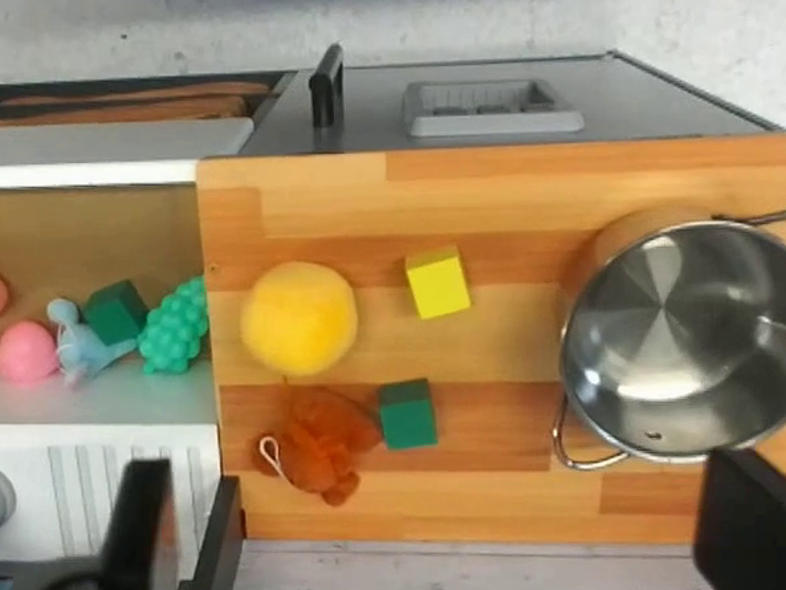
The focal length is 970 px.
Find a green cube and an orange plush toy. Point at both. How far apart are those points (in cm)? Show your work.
Green cube: pixel (403, 398), depth ≈ 56.6 cm
Orange plush toy: pixel (304, 451), depth ≈ 57.1 cm
Offset in the image plane ≈ 6.6 cm
Depth offset = 57.1 - 56.6 = 0.5 cm
Straight-line distance = √(offset in the image plane² + depth offset²) = √(6.6² + 0.5²) = 6.6 cm
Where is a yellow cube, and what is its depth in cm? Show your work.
Location: (432, 265)
Edges: (429, 250), (445, 313)
Size in pixels = √((445 - 429)² + (313 - 250)²) = 65 px
Real size ≈ 3.5 cm
Depth = focal length × real size / size in pixels = 970 × 3.5 / 65 = 52.2 cm
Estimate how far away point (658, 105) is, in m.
0.675
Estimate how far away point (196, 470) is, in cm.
62.8
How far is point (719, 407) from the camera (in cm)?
53.3
